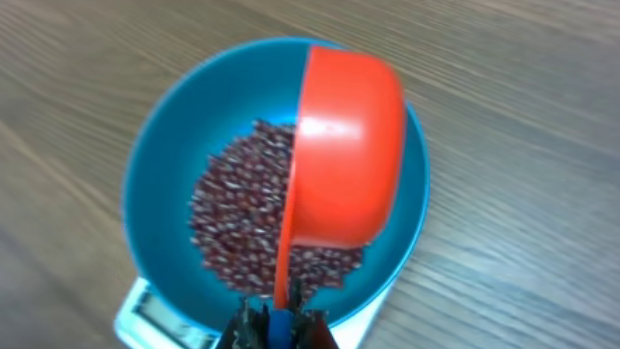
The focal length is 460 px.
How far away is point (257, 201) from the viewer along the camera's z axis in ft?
0.956

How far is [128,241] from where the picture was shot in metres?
0.244

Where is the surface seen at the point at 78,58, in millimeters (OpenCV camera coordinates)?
(-225, -112, 428)

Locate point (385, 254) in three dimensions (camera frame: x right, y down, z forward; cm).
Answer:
(4.3, 4.5, 26.4)

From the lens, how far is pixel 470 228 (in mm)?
313

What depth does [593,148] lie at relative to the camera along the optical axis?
315 mm

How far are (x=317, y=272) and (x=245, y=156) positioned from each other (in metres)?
0.090

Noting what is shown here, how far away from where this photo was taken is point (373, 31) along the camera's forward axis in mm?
376

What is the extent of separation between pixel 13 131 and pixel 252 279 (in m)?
0.298

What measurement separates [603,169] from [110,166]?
373 millimetres

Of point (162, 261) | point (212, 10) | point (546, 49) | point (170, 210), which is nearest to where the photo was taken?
point (162, 261)

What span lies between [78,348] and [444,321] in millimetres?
266

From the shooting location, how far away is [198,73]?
10.65 inches

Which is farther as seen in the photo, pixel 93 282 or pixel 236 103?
pixel 93 282

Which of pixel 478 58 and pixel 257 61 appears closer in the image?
pixel 257 61

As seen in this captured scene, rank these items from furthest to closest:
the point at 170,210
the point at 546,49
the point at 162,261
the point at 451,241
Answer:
1. the point at 546,49
2. the point at 451,241
3. the point at 170,210
4. the point at 162,261

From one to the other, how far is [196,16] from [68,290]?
10.31 inches

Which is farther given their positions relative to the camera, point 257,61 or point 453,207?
point 453,207

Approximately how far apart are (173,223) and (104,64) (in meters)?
0.220

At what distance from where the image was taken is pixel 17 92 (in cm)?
43.0

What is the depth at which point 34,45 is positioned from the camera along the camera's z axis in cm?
44.5

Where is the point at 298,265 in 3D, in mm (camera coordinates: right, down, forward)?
(-7, 55, 279)

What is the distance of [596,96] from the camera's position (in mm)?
326
